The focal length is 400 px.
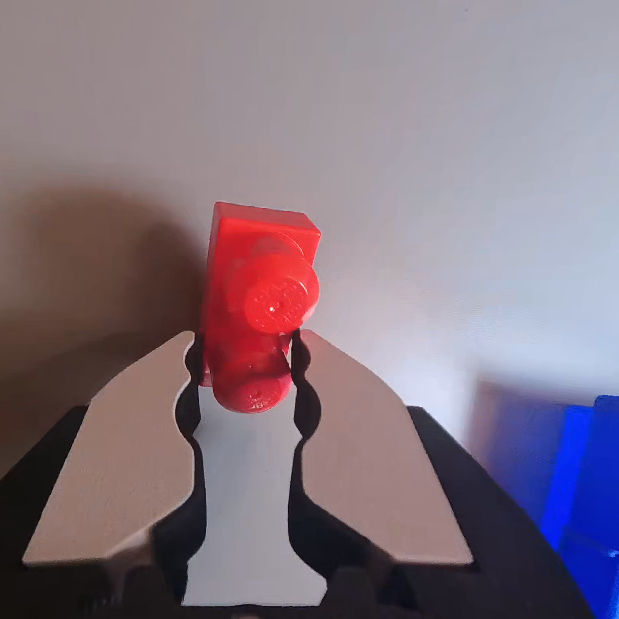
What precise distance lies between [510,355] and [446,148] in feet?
0.342

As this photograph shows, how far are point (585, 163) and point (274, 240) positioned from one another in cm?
19.1

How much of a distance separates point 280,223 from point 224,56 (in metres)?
0.088

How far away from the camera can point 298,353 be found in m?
0.124

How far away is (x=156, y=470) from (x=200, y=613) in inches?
1.18

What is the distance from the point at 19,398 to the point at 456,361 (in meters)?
0.193

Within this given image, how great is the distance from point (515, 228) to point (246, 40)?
14.9 cm

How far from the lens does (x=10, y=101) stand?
0.450ft

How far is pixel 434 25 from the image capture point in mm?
203

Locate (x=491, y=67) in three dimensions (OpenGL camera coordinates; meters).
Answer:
(0.078, 0.106, -0.214)

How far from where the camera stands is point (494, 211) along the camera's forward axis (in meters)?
0.214

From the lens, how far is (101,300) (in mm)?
145

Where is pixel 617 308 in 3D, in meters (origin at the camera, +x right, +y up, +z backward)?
(0.160, -0.004, -0.243)

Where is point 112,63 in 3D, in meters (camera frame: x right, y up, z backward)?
(-0.075, 0.089, -0.151)

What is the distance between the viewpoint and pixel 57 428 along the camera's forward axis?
0.077m

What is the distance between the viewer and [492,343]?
213mm

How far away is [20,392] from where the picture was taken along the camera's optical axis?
0.434 ft

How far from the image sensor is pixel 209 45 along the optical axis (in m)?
0.165
